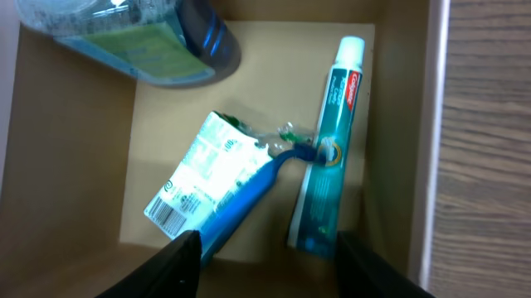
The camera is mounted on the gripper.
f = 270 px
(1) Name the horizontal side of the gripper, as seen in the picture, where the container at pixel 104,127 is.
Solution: left
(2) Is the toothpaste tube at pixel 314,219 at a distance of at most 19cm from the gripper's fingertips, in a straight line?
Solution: yes
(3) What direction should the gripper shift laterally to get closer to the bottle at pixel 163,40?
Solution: left
